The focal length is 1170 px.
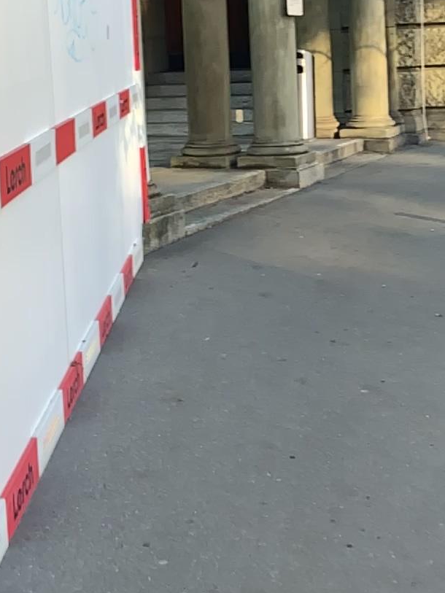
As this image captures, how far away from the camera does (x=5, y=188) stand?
12.2 ft

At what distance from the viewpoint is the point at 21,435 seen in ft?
13.1

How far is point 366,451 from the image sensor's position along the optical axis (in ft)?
13.7

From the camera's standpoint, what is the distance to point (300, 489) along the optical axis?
3908 mm

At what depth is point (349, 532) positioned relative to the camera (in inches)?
141

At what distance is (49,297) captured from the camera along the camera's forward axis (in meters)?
4.52

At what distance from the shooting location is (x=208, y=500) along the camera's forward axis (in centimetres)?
386

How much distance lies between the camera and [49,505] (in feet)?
12.7
